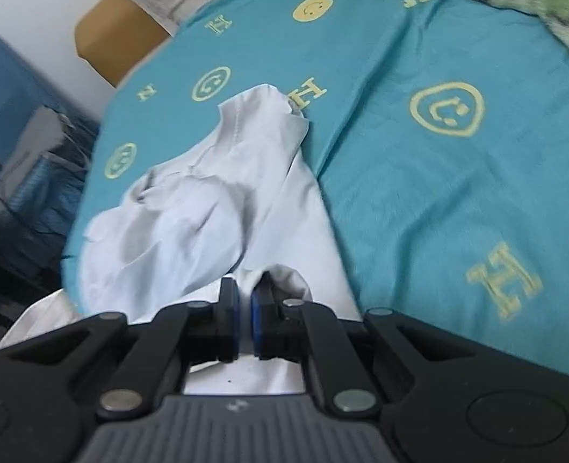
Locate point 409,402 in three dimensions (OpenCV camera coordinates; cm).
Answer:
(2.1, 2.8, 5.9)

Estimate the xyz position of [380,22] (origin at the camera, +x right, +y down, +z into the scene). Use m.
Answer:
(0.126, -0.256, 0.442)

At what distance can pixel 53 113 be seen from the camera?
1.03m

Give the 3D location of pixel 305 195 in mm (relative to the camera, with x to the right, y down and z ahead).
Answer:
(18, -30, 333)

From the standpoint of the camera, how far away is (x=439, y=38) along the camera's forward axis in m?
0.38

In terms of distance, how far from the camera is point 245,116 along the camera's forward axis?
1.418 ft

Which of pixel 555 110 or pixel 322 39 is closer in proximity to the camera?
pixel 555 110

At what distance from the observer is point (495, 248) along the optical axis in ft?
0.82

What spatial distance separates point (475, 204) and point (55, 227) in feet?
3.40

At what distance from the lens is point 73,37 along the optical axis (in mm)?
935

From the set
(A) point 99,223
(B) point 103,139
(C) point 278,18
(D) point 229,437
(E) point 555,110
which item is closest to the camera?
(D) point 229,437

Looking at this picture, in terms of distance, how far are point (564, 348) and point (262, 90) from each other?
390 mm

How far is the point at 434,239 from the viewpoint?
27.5 cm

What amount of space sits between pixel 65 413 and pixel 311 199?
0.29m

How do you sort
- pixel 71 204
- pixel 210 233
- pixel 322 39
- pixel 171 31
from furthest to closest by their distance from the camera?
1. pixel 71 204
2. pixel 171 31
3. pixel 322 39
4. pixel 210 233

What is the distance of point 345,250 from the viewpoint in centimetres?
30.4

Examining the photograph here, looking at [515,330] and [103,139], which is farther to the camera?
[103,139]

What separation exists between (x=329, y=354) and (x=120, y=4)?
106.7cm

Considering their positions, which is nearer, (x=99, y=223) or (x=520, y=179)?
(x=520, y=179)

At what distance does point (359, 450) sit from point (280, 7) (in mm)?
694

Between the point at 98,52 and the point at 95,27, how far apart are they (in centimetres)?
7.3

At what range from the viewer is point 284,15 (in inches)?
23.19

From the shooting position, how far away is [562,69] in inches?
10.68
